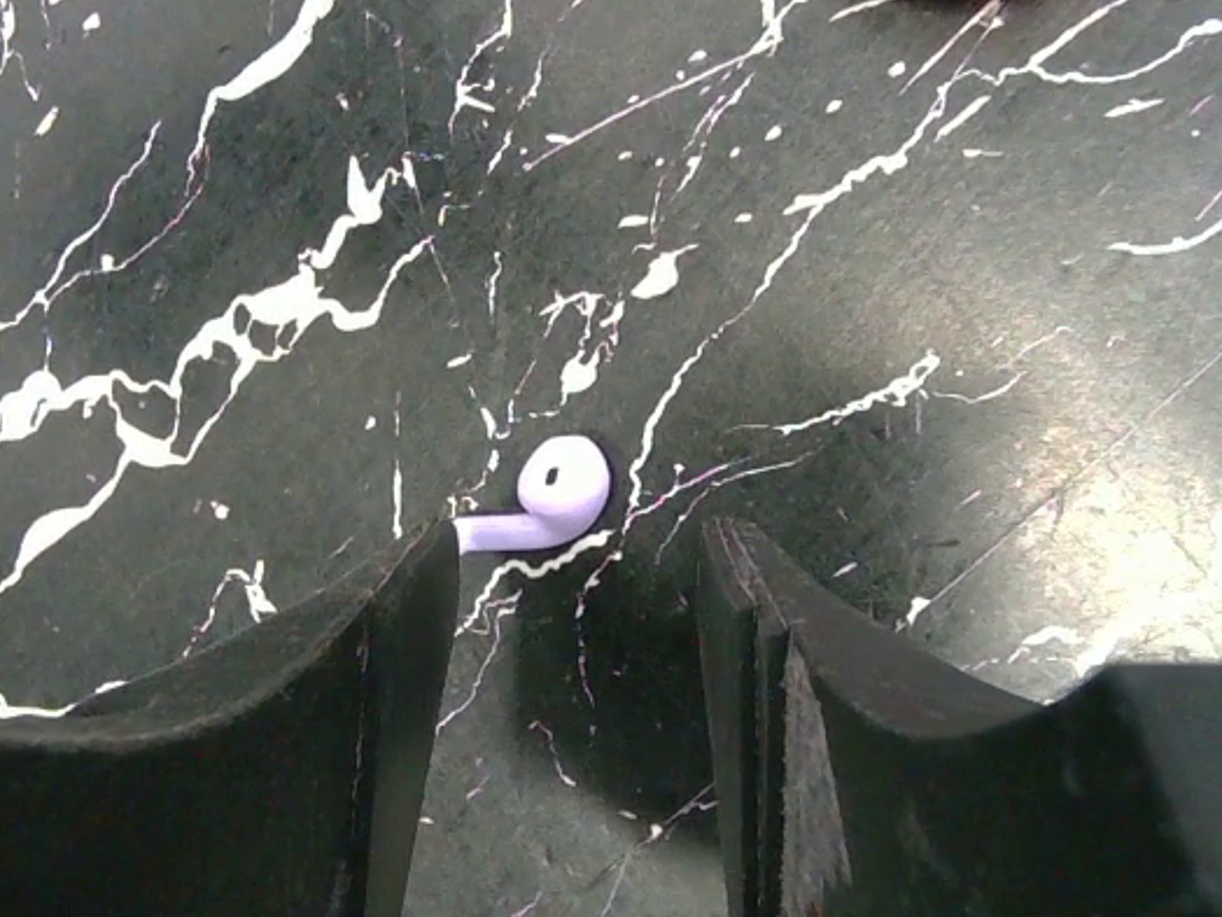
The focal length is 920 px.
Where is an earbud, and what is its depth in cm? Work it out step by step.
Location: (565, 479)
Edges: (518, 486), (567, 542)
Size in pixels = √((567 - 518)² + (542 - 486)²) = 74 px
Actual size ≈ 1.3 cm
Distance = focal length × actual size / size in pixels = 920 × 1.3 / 74 = 16.2 cm
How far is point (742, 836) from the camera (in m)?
0.105
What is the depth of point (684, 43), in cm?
15.9
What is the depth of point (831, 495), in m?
0.150
